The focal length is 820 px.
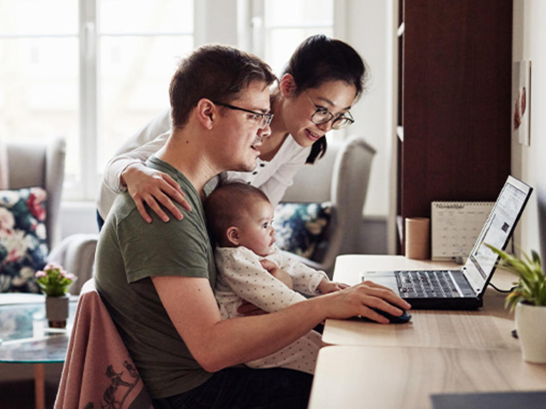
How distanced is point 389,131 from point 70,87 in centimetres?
184

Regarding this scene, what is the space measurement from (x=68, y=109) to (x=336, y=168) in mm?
1564

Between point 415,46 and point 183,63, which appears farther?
point 415,46

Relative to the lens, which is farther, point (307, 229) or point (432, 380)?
point (307, 229)

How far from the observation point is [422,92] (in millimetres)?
2391

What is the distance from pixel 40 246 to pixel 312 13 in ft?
5.85

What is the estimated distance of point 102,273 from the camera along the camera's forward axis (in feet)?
5.13

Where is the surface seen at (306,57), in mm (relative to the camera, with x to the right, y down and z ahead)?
(87, -379, 2095)

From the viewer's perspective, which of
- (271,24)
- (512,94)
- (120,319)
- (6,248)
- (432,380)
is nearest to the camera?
(432,380)

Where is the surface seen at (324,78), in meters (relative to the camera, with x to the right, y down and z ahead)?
(0.13, -0.32, 2.07)

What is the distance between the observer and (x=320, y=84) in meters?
2.07

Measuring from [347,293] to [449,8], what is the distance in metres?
1.18

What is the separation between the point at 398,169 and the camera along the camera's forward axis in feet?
10.3

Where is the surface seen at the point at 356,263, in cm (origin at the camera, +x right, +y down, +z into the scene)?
(23, 16, 226)

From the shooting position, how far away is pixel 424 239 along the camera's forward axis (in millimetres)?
2344

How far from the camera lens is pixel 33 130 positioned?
437cm

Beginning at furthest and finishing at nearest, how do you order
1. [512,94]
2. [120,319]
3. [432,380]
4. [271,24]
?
[271,24], [512,94], [120,319], [432,380]

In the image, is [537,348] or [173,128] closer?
[537,348]

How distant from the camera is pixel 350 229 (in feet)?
12.3

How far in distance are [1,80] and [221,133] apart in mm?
3119

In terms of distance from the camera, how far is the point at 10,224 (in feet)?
11.8

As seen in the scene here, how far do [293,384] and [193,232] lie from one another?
0.40 m

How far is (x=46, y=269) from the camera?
2.76 metres
